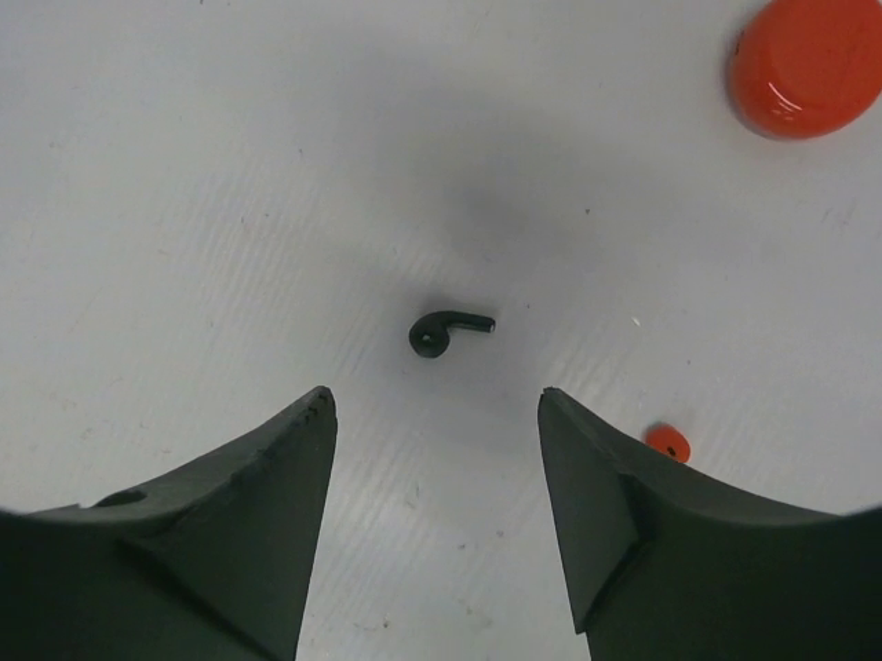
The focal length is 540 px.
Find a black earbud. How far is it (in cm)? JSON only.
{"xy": [430, 333], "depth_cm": 20.2}
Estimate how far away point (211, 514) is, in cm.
6.9
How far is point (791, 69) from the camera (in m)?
0.177
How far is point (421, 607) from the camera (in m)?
0.222
